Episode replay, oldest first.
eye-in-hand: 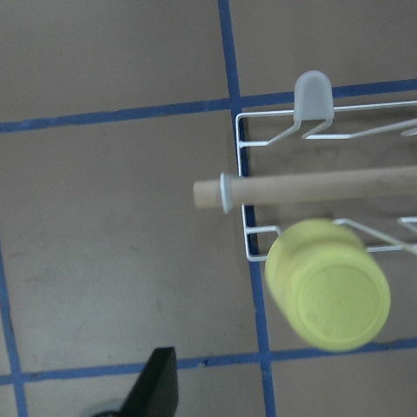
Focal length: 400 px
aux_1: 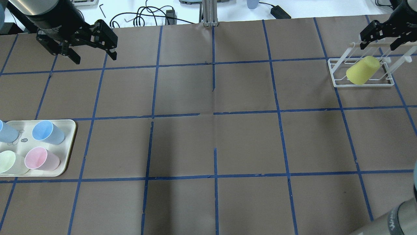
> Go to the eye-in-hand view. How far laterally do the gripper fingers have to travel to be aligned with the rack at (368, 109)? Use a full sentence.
The side offset from the fingertips to the rack at (368, 109) works out to 7.9 cm to the right.
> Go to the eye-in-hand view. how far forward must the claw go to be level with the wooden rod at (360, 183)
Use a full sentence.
The approach depth from the fingertips to the wooden rod at (360, 183) is about 3.9 cm.
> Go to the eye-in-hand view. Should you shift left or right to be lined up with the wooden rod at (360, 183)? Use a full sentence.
Relative to my fingers, the wooden rod at (360, 183) is on my right.
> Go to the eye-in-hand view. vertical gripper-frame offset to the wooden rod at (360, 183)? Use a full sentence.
Seen from the wrist camera, the wooden rod at (360, 183) sits off the gripper axis vertically, at 6.6 cm up.
